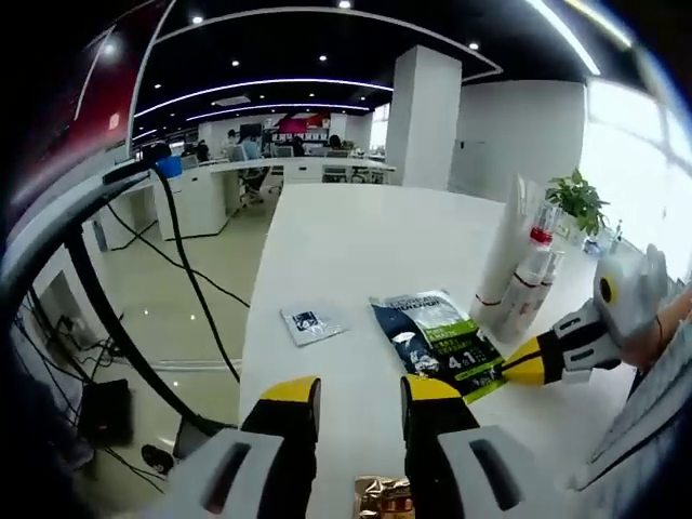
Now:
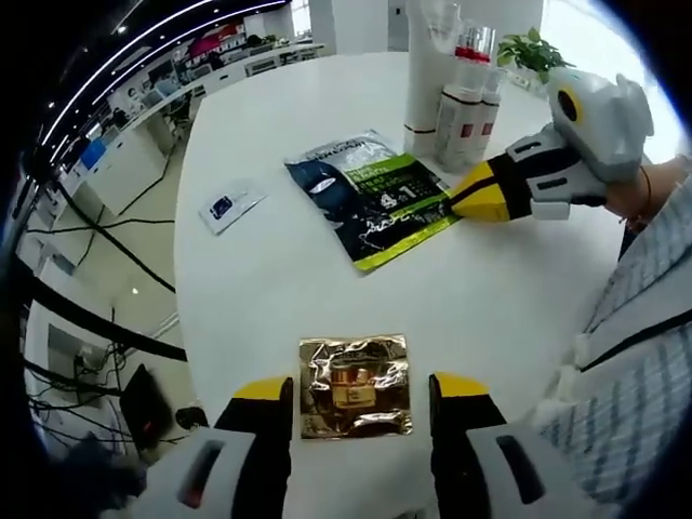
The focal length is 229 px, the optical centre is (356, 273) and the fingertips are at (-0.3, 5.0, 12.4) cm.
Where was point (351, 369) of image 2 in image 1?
[399, 499]
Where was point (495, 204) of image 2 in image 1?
[536, 373]
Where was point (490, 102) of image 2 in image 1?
[546, 282]
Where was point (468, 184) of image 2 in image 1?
[518, 356]
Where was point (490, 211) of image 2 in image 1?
[531, 377]
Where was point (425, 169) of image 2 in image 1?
[484, 336]
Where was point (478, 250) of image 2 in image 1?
[516, 407]
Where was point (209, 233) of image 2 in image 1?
[290, 340]
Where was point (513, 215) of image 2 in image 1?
[547, 380]
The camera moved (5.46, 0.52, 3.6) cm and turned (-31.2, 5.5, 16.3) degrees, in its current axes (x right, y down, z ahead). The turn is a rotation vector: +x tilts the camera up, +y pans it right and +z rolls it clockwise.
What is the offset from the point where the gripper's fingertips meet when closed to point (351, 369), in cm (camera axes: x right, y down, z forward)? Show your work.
Same point in image 1: (399, 499)
Lens distortion: too large to triangulate
Depth by eye ≈ 12.0 cm
Right of the camera ≈ -0.3 cm
Down from the camera ≈ 5.3 cm
From the fingertips = (right, down, depth) - fingertips = (-0.3, 5.3, 12.0) - (-0.3, 5.0, 12.4) = (0.0, 0.3, -0.4) cm
Is that point where the fingertips would close? yes
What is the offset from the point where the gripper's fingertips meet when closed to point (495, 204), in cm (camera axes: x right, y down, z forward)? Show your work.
Same point in image 1: (536, 373)
Lens distortion: too large to triangulate
Depth by eye ≈ 14.2 cm
Right of the camera ≈ 10.4 cm
Down from the camera ≈ -5.1 cm
From the fingertips = (right, down, depth) - fingertips = (10.4, -5.1, 14.2) - (-0.3, 5.0, 12.4) = (10.7, -10.1, 1.8) cm
Is that point where the fingertips would close? no
